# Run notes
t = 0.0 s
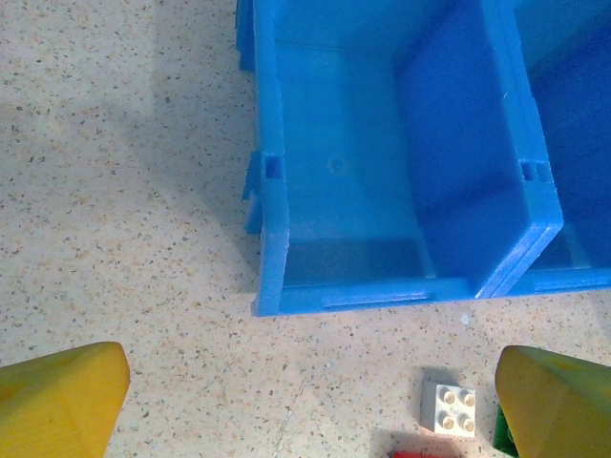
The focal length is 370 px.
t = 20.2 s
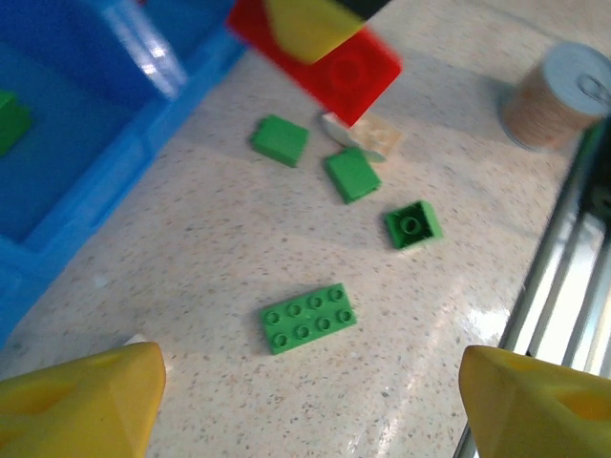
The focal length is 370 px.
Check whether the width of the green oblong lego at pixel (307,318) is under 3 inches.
yep
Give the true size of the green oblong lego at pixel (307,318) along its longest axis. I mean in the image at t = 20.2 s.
2.5 inches end to end.
